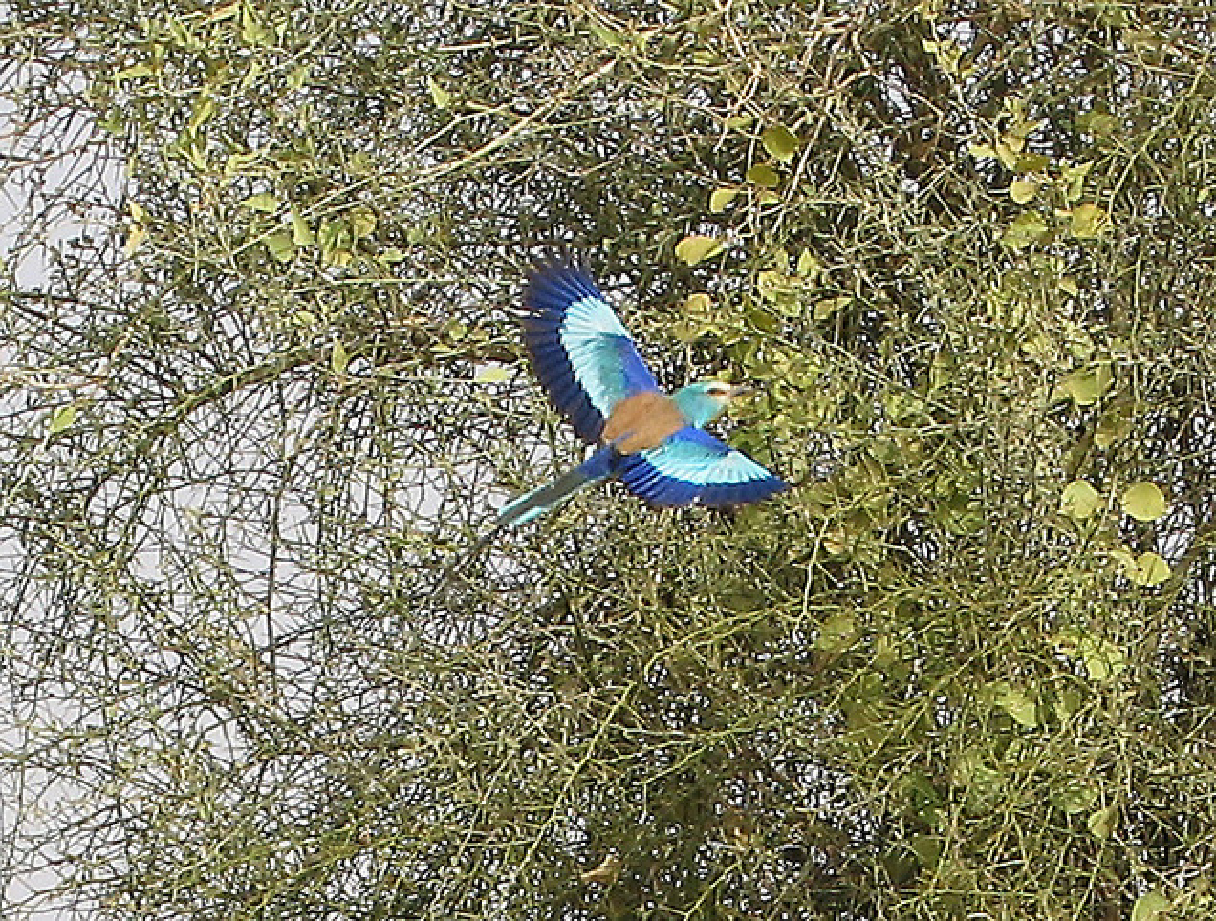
camera range to the abyssinian roller (m)	3.84
